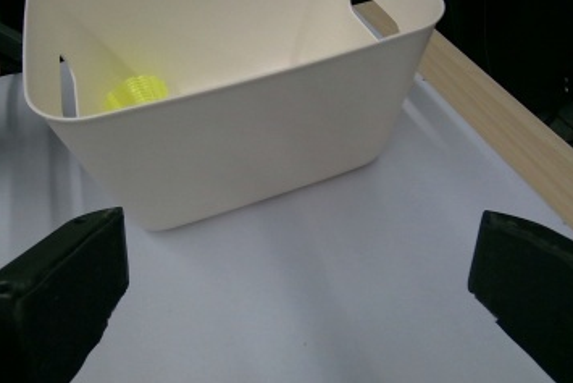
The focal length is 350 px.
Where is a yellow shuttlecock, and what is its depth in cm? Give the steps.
Pixel: (142, 89)
Edge pixels: (107, 96), (164, 84)
Size in pixels = sqrt((164 - 107)^2 + (96 - 84)^2) = 58 px
True size: about 5.3 cm
Depth = focal length * true size / size in pixels = 350 * 5.3 / 58 = 32.0 cm
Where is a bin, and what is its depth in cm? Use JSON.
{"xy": [284, 76], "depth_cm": 19.4}
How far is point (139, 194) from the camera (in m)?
0.245
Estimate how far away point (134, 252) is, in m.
0.297
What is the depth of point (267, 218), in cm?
30.9
